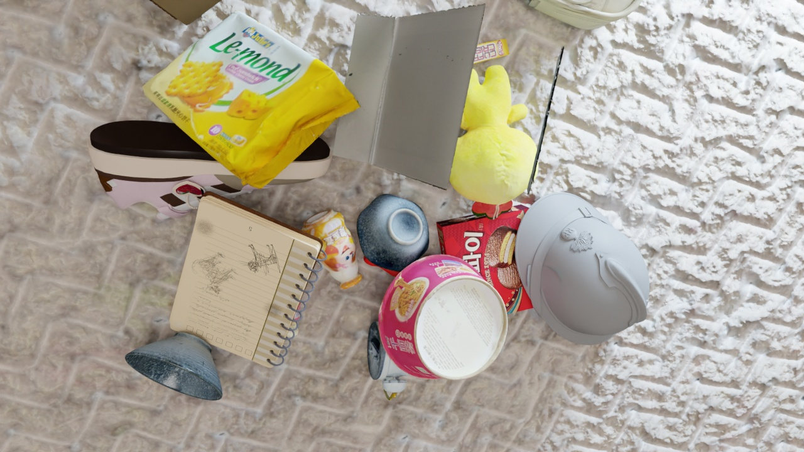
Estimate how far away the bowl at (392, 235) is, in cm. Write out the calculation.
Opposite edges: (391, 194), (391, 275)
Physical size ≈ 11.2 cm
Size in pixels = 275 - 194 = 81 px
Focal length ≈ 580 px
Depth = focal length · physical size / size in pixels = 580 · 11.2 / 81 = 80.2 cm
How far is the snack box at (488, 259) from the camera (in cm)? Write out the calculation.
Opposite edges: (508, 201), (508, 313)
Physical size ≈ 16.6 cm
Size in pixels = 313 - 201 = 112 px
Depth = focal length · physical size / size in pixels = 580 · 16.6 / 112 = 86.0 cm
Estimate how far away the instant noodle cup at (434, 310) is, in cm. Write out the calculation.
Opposite edges: (377, 317), (507, 317)
Physical size ≈ 17.4 cm
Size in pixels = 507 - 377 = 130 px
Depth = focal length · physical size / size in pixels = 580 · 17.4 / 130 = 77.6 cm
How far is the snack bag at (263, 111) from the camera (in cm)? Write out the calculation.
Opposite edges: (200, 147), (310, 54)
Physical size ≈ 16.6 cm
Size in pixels = √((310 - 200)² + (147 - 54)²) = 144 px
Depth = focal length · physical size / size in pixels = 580 · 16.6 / 144 = 66.9 cm
